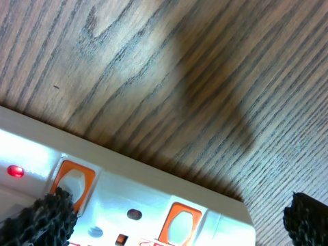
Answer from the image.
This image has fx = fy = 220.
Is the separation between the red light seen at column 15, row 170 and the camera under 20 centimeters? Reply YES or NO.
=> YES
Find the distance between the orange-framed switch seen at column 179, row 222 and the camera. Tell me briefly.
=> Looks like 10.8 centimeters.
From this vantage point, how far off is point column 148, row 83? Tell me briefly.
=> 10.9 centimeters, roughly.
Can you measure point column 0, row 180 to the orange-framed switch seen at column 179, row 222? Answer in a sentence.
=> I'd say 8.1 centimeters.
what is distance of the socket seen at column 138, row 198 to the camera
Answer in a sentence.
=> That's 10.6 centimeters.
